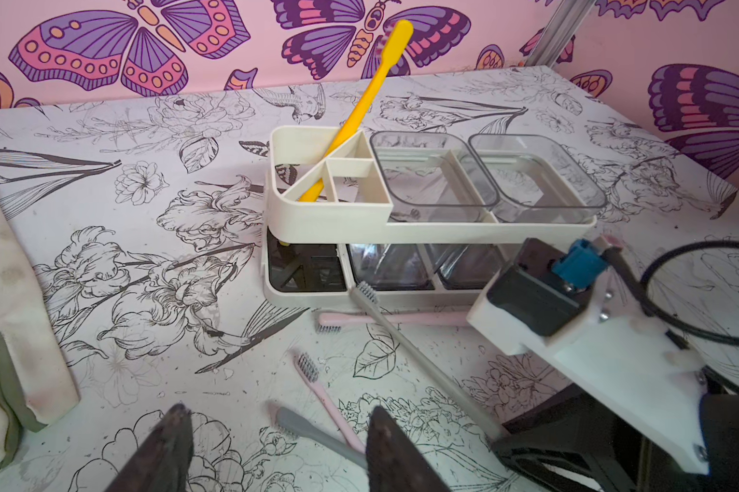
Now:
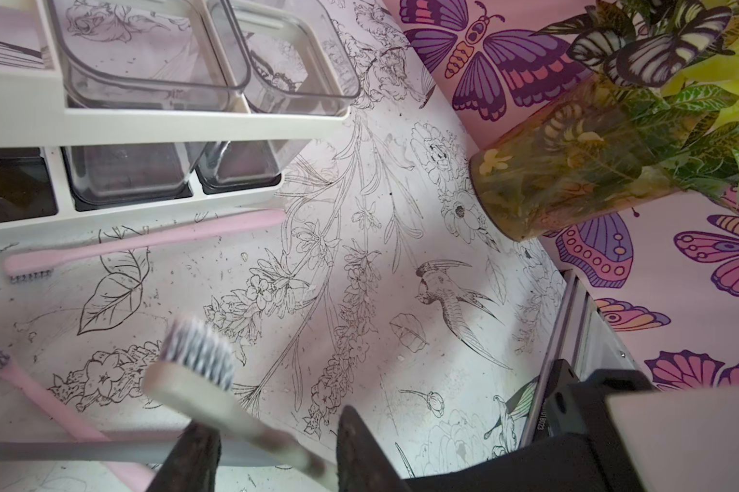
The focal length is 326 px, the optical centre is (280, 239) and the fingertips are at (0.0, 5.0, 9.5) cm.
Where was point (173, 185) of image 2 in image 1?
[419, 281]
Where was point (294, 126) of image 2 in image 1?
[537, 232]
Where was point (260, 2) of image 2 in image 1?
[497, 149]
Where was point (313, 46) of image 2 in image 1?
[548, 172]
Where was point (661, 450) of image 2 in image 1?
out of view
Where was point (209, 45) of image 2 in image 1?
[459, 181]
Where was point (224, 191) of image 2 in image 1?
[461, 289]
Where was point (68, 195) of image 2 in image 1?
[352, 281]
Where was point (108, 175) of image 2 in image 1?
[376, 270]
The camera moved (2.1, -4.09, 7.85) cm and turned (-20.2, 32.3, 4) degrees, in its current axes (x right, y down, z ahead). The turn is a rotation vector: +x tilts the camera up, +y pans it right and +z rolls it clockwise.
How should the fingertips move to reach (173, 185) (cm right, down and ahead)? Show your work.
In image 1: (419, 281)
Lens distortion: small
Corrected for the turn = (419, 281) rotated by (20.2, -32.3, -4) degrees = (225, 160)
Shift in x = 225 - 173 = 52 px
Pixels from centre = 225 - 280 = -55 px
Depth = (focal length * move right - pixels from centre * move ahead) / shift = (326 * 2.1 - (-55) * 7.85) / 52 = (684.6 - (-431.75)) / 52 = 1116.35 / 52 = 21.5 cm
Right of the camera ~ -7.1 cm
Down from the camera ~ -3.4 cm
Offset = (right, down, depth) - fingertips = (-7.1, -3.4, 21.5) - (0.0, 5.0, 9.5) = (-7.1, -8.4, 12.0) cm
Would closing now pinch that exact spot? no
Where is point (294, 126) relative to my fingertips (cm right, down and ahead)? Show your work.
In image 1: (537, 232)
Lens distortion: small
Corrected for the turn = (537, 232) rotated by (20.2, -32.3, -4) degrees = (316, 114)
Shift in x = 316 - 294 = 22 px
Pixels from centre = 316 - 280 = 36 px
Depth = (focal length * move right - pixels from centre * move ahead) / shift = (326 * 2.1 - 36 * 7.85) / 22 = (684.6 - 282.6) / 22 = 402 / 22 = 18.3 cm
Right of the camera ~ 0.8 cm
Down from the camera ~ -6.0 cm
Offset = (right, down, depth) - fingertips = (0.8, -6.0, 18.3) - (0.0, 5.0, 9.5) = (0.8, -11.0, 8.8) cm
Would closing now pinch that exact spot? no
